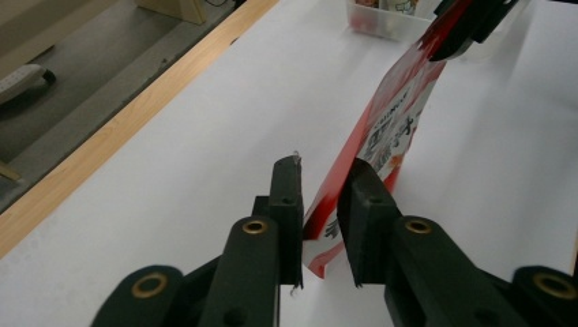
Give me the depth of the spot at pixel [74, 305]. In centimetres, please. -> 29.7 centimetres
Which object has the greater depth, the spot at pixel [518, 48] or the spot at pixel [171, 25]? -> the spot at pixel [171, 25]
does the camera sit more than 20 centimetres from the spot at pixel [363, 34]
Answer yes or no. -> yes
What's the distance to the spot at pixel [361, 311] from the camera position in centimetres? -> 25.9 centimetres
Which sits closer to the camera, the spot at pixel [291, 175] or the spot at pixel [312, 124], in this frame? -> the spot at pixel [291, 175]
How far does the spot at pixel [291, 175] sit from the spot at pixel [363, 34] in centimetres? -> 43.7 centimetres
